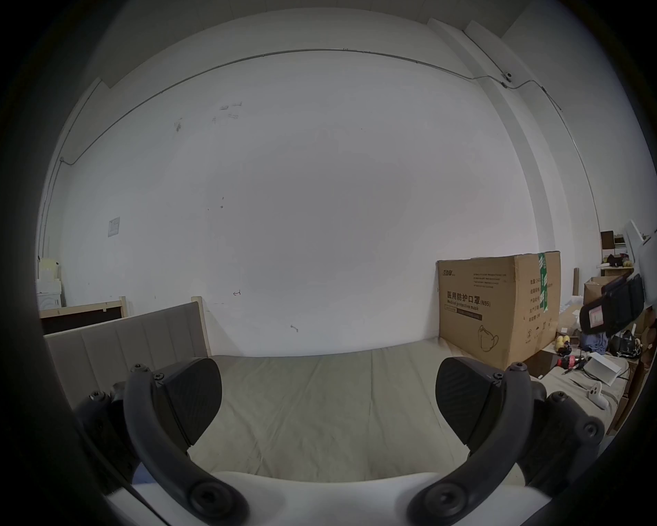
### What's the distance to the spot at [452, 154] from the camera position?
117.1 cm

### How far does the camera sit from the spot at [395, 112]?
116.7 cm

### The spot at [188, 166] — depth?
108.2 cm

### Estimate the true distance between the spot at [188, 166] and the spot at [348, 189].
117.8 cm

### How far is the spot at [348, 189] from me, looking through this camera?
112.6 cm

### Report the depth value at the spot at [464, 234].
114.9 cm

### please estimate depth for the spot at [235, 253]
108.0 cm

